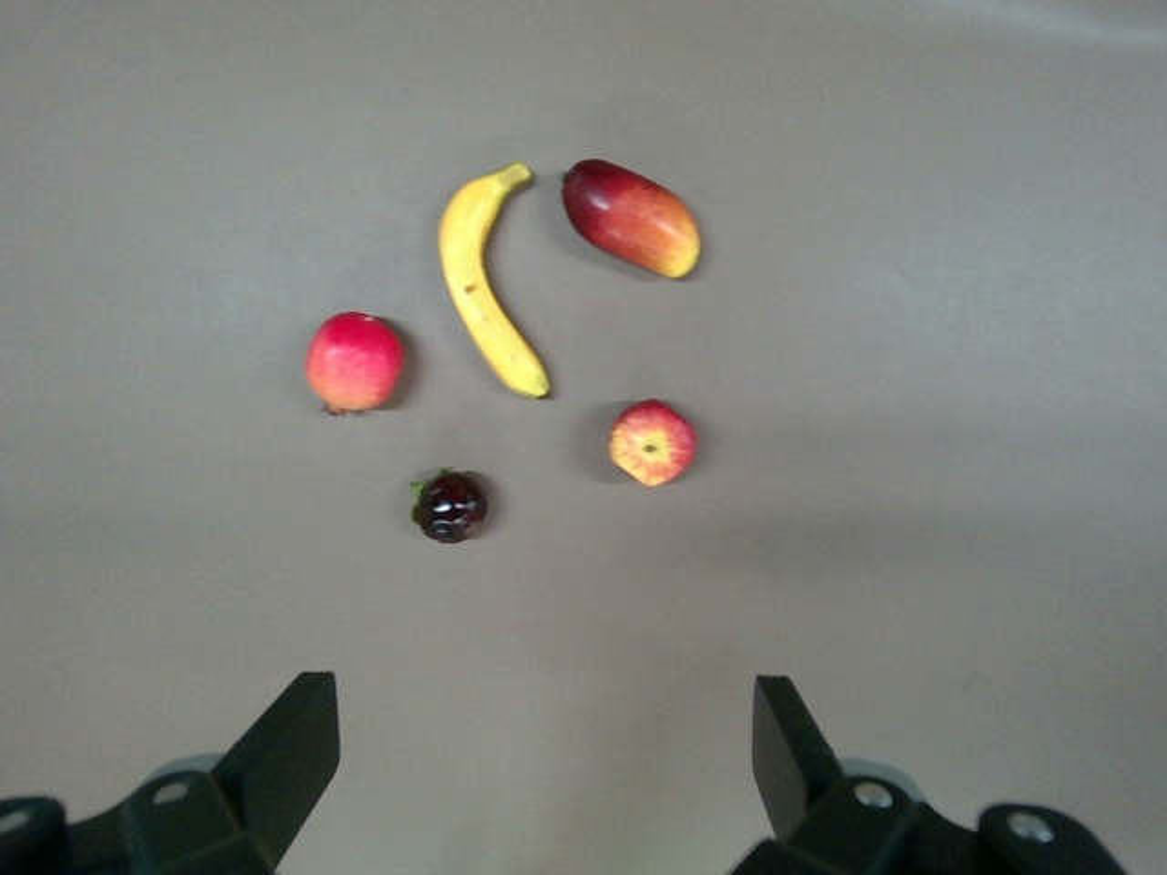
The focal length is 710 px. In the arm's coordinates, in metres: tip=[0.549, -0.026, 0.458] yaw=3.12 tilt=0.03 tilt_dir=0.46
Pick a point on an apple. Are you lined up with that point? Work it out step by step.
Apple: at (653, 445)
Going straight down, the gripper lands at: (592, 462)
Error right in the picture ~ 0.051 m
Error up in the picture ~ 0.021 m
Picture right, in the arm's axes = (cos(yaw), sin(yaw)) = (cos(3.12), sin(3.12)) = (-1.000, 0.022)
Picture up, in the arm's axes = (-sin(yaw), cos(yaw)) = (-0.022, -1.000)
Move = error right * picture right + error up * picture up = 0.051 * (-1.000, 0.022) + 0.021 * (-0.022, -1.000) = (-0.051, -0.020) m
Target = tip + move = (0.549, -0.026) + (-0.051, -0.020) = (0.498, -0.046) m
Distance to move = sqrt((-0.051)**2 + (-0.020)**2) = 0.055 m
Lined up (within 0.02 m)? 0.055 >= 0.02, so no
